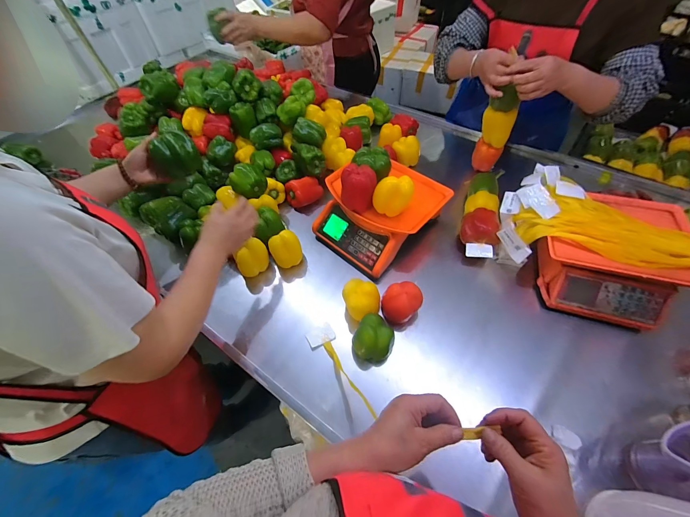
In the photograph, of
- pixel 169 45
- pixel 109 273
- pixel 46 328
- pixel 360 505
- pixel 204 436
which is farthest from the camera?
pixel 169 45

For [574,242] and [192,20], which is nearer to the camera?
[574,242]

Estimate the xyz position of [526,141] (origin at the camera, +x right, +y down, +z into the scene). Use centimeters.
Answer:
(64.3, -41.6, 104.1)

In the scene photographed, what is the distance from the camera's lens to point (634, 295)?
635 millimetres

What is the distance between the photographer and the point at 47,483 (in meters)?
1.132

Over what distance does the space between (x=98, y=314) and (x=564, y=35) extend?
117.2cm

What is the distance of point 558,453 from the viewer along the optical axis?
31.7cm

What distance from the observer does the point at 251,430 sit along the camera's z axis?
4.493 ft

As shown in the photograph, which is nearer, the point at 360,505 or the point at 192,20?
the point at 360,505

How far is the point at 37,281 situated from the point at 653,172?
1.683 m

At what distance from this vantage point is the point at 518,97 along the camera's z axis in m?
0.738

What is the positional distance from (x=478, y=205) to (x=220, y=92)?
2.822 ft

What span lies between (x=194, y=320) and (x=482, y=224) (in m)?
0.677

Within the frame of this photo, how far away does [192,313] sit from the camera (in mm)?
502

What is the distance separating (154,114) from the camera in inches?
41.26

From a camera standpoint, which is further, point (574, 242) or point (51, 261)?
point (574, 242)

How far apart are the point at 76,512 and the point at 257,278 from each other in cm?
123.5

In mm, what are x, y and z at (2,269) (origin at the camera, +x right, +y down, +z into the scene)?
(-291, 9, 249)

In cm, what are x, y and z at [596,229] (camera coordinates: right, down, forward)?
(55.3, -6.4, 64.8)

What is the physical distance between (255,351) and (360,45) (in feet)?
4.676

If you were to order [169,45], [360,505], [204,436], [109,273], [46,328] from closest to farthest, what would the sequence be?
[360,505], [46,328], [109,273], [204,436], [169,45]

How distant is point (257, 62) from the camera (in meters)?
1.548

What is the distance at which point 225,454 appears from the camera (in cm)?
127.7
